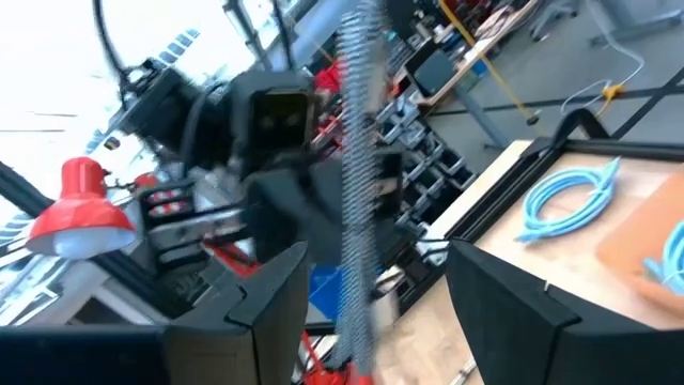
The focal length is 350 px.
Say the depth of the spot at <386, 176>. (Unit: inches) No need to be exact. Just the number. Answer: 10
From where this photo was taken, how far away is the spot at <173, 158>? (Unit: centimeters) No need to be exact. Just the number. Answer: 26
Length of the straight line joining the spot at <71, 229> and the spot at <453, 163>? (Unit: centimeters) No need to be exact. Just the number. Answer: 227
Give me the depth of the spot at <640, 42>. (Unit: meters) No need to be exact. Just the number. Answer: 2.42
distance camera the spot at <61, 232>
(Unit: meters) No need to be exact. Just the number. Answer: 0.43
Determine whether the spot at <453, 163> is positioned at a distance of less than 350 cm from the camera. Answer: Yes
